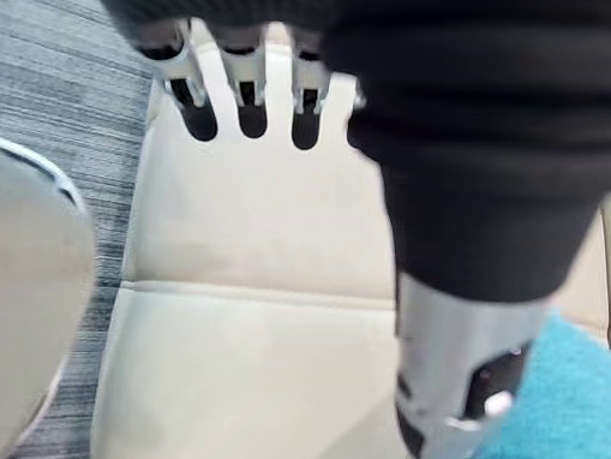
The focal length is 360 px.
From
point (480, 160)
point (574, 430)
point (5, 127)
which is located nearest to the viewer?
point (480, 160)

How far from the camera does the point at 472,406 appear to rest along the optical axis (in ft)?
0.243

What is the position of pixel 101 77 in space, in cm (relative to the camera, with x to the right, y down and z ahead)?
(-32.0, -23.8, 56.2)

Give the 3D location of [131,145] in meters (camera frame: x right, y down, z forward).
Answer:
(-0.277, -0.133, 0.571)

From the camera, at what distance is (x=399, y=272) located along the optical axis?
0.219 ft

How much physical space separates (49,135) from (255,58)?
1.817 ft

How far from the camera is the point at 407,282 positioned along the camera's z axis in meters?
0.065

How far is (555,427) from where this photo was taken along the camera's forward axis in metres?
0.211

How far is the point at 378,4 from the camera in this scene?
4.4cm

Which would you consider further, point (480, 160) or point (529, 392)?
point (529, 392)

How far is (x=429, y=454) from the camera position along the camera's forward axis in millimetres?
87

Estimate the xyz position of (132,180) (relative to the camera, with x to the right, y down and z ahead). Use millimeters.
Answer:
(-272, -76, 565)

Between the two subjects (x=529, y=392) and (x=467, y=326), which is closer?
(x=467, y=326)

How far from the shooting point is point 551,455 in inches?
7.93

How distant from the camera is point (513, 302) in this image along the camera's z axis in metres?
0.057

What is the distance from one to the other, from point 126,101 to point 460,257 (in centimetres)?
64.0

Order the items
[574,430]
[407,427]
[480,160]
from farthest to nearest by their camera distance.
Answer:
[574,430]
[407,427]
[480,160]

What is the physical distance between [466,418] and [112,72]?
66.5cm

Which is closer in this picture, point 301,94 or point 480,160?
point 480,160

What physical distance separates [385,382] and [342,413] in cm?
3.6

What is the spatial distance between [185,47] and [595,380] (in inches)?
11.10

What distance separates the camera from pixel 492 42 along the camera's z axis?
40 mm
